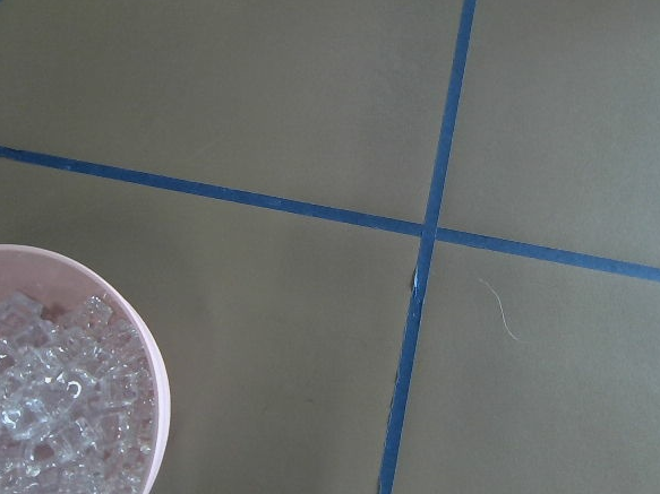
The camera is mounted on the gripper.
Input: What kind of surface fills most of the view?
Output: It is a flat, plain grey-brown surface marked with crossing blue lines.
Input: Is it the case that point [461, 468] is closer to the camera than point [151, 138]? (Y/N)
Output: Y
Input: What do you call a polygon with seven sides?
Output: A heptagon
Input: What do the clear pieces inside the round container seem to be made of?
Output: Ice or a clear plastic or gel
Input: Report the depth value at the ice at [45, 431]. A rough figure will do.
Output: It's about 13 inches away.
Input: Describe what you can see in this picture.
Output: A pink round container filled with clear, chunky pieces sits at the lower left, partly cut off by the edge of the view. The rest is a grey-brown surface divided by two blue strips that cross right of centre. A thin, pale, curved hair or thread lies on the surface at the right.
